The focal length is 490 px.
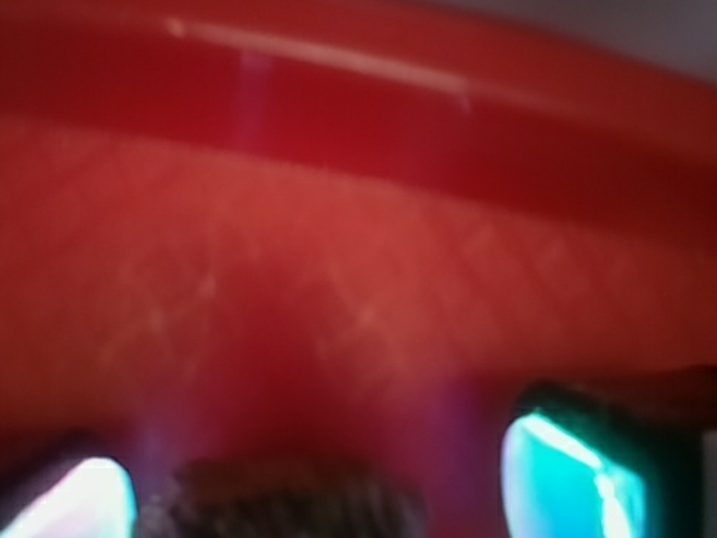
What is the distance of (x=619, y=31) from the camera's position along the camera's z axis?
94mm

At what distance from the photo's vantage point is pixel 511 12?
8.8cm

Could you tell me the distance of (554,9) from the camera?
0.09m

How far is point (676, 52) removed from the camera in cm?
9.7
